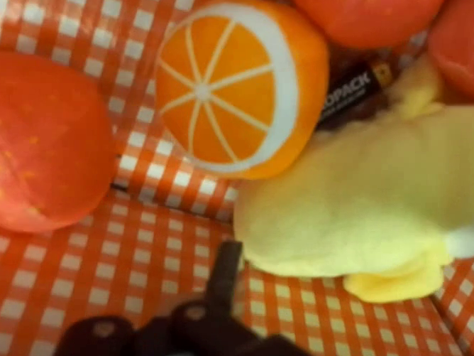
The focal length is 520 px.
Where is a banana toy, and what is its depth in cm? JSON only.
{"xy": [350, 197], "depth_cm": 16.2}
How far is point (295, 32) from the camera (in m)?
0.149
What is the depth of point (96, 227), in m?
0.185
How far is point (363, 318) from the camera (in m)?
0.201
